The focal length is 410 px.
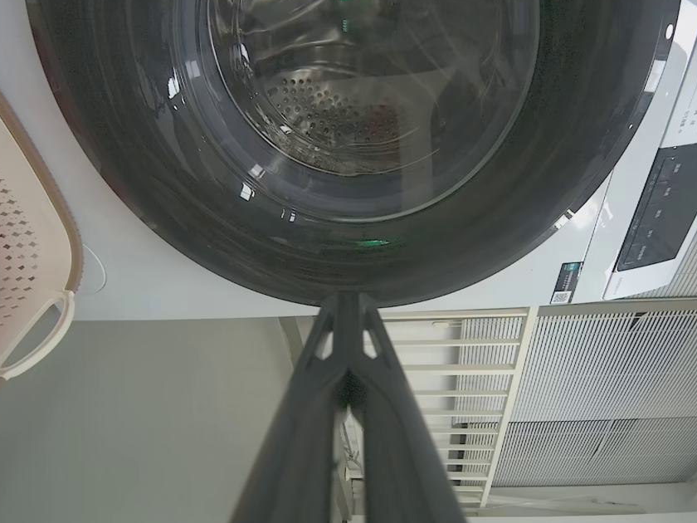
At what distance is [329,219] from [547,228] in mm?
218

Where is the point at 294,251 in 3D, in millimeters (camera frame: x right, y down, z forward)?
(-56, -9, 434)

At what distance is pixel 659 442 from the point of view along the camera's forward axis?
2176 mm

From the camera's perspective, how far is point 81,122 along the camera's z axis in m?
0.35

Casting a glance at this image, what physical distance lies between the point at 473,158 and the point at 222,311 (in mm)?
372

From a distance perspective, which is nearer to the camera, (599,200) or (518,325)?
(599,200)

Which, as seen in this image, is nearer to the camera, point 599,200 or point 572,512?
point 599,200

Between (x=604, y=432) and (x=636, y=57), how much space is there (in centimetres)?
247.3

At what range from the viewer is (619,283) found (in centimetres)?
50.0

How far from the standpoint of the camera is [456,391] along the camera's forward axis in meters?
1.97

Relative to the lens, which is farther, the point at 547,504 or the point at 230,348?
the point at 547,504

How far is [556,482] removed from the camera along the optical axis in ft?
8.05

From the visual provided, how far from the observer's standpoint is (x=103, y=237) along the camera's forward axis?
48.0 cm

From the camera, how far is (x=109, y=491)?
0.68 meters

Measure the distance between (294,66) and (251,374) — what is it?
119.2cm

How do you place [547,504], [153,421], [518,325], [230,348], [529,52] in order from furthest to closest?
1. [547,504]
2. [518,325]
3. [230,348]
4. [153,421]
5. [529,52]

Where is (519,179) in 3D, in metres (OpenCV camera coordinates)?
(0.160, -0.075, 0.372)

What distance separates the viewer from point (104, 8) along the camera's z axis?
30.1 centimetres

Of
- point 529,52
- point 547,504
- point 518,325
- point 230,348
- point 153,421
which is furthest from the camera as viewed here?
point 547,504

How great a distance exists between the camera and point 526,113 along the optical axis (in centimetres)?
35.0

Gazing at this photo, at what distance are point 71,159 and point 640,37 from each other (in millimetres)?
522

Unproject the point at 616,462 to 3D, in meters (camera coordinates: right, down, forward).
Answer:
(1.598, 1.197, 2.307)

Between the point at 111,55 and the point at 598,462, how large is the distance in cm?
294.8
